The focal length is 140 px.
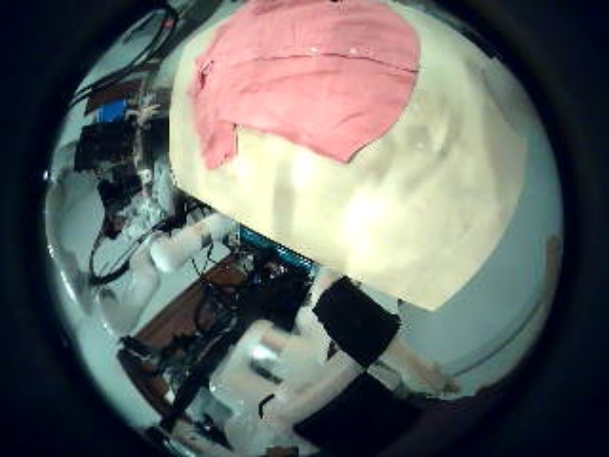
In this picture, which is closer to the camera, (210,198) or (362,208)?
(362,208)

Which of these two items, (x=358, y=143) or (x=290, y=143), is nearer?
(x=358, y=143)

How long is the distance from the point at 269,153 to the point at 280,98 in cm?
12.5

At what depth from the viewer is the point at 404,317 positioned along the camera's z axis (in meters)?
0.86

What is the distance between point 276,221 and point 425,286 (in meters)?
0.43

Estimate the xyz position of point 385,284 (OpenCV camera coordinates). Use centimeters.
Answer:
(22.3, 15.8, 32.5)

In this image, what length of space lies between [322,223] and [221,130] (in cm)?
37.4

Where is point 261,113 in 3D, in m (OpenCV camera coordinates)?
(-0.086, -0.248, 0.263)

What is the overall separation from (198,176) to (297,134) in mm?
437

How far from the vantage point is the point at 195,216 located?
2.01 meters

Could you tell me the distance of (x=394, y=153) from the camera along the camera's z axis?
0.20 meters

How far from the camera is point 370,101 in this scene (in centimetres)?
17.7

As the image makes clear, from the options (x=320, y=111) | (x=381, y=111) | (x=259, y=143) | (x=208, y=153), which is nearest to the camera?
(x=381, y=111)

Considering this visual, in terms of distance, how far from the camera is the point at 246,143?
0.32 m

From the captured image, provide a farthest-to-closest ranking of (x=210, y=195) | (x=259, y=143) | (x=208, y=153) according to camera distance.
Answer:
(x=210, y=195)
(x=208, y=153)
(x=259, y=143)

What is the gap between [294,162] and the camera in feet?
0.96

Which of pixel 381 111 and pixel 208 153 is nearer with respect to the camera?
pixel 381 111

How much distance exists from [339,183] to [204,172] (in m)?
0.46

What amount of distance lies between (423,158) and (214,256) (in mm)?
2110

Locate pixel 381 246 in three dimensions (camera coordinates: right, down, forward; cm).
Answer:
(17.9, 4.8, 28.9)

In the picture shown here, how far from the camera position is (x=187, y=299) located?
46.79 inches

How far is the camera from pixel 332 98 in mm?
200

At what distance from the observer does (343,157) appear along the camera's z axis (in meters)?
0.23
